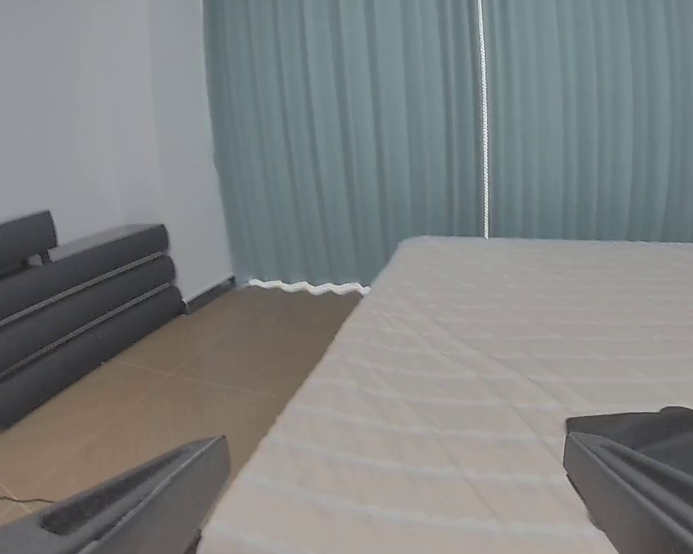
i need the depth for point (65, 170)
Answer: It's about 168 cm away.
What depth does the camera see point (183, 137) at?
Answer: Its depth is about 199 cm.
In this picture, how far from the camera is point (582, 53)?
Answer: Its depth is about 137 cm.
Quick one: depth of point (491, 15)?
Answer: I'd estimate 146 cm.
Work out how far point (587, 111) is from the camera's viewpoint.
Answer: Its depth is about 147 cm.
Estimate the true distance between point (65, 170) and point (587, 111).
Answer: I'd say 274 cm.
